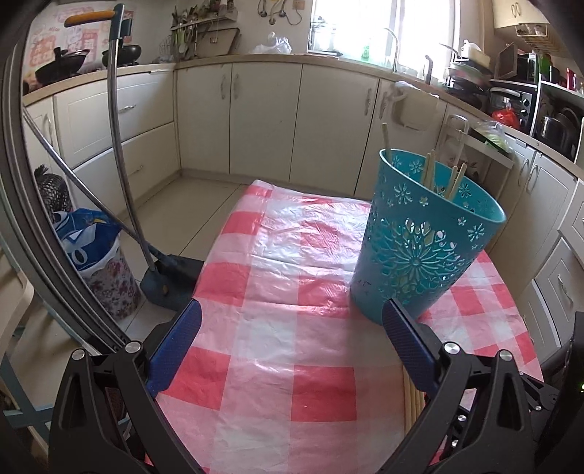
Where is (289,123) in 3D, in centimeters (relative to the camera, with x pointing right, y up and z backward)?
(-0.7, 58.4, -105.2)

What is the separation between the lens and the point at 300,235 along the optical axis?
1.063 ft

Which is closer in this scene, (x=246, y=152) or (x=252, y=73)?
(x=252, y=73)

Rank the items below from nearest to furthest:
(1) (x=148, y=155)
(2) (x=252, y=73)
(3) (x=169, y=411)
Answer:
1. (3) (x=169, y=411)
2. (2) (x=252, y=73)
3. (1) (x=148, y=155)

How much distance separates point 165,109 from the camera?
998 mm

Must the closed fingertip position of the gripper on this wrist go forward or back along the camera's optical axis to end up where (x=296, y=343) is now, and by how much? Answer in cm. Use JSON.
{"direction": "forward", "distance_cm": 6.7}

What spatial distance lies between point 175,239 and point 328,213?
0.812 metres

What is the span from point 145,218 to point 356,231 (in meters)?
1.103

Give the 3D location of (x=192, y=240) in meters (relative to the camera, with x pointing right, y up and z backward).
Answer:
(-0.439, -0.013, -0.939)

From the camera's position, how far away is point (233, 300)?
0.742 ft

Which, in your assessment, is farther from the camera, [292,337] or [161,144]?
[161,144]

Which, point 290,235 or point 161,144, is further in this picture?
point 161,144

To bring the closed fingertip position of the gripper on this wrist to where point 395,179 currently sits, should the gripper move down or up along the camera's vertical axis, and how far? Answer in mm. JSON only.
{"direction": "up", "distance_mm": 77}

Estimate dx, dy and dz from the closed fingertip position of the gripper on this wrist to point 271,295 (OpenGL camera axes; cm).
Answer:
(-2.1, -2.9, -10.8)

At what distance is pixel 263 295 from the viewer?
23.7cm

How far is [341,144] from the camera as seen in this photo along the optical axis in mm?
1065

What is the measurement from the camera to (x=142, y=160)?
969 mm

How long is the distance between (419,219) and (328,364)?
14.9 centimetres

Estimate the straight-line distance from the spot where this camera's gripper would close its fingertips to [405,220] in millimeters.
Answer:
100

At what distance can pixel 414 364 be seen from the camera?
71mm

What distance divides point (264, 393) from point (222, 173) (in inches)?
52.83

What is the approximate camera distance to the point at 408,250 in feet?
0.522

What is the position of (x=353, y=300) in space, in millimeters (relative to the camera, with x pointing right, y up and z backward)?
(72, -73, -246)

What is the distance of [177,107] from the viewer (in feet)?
3.525

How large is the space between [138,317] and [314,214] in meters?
0.669

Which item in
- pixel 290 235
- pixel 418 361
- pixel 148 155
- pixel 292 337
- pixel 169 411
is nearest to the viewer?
pixel 418 361

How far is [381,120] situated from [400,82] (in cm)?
23.3
